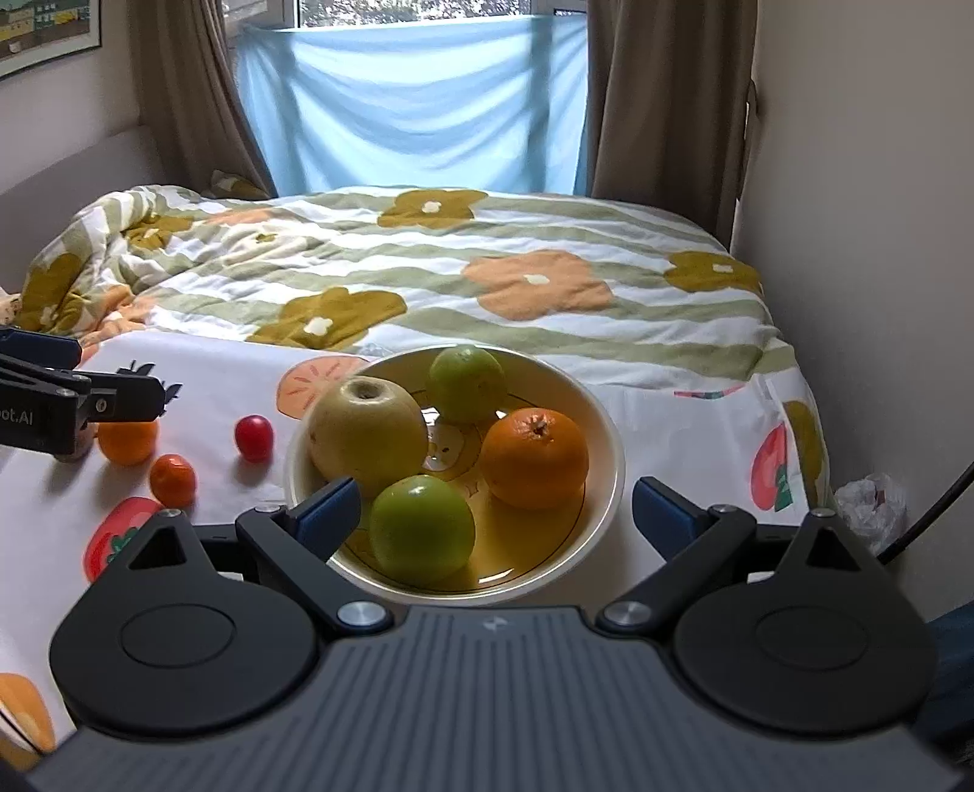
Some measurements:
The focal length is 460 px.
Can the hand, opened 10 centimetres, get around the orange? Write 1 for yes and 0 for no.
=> 1
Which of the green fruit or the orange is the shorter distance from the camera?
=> Weighing the green fruit against the orange for camera distance, the nearer is the orange.
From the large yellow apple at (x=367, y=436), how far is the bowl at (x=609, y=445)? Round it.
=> Going straight from the large yellow apple to the bowl covers 14 centimetres.
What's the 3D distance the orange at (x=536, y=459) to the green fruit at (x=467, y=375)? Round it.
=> A straight line from the orange to the green fruit would be 8 centimetres long.
